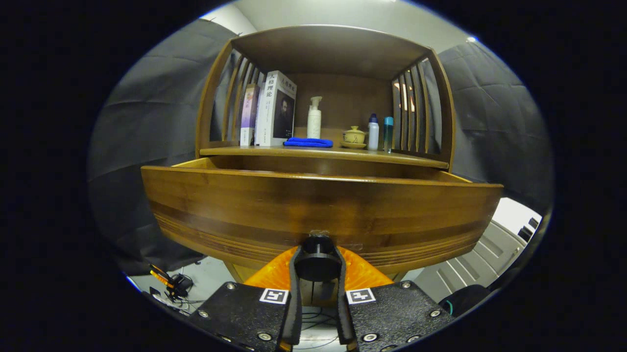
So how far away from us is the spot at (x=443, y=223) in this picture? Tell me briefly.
Maybe 125mm.

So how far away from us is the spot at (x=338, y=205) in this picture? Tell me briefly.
Maybe 121mm.

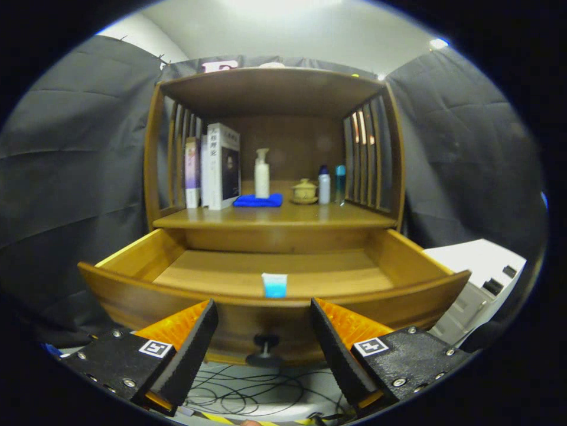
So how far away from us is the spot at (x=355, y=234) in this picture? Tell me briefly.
Maybe 470mm.

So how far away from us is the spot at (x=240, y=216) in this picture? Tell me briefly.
Maybe 422mm.

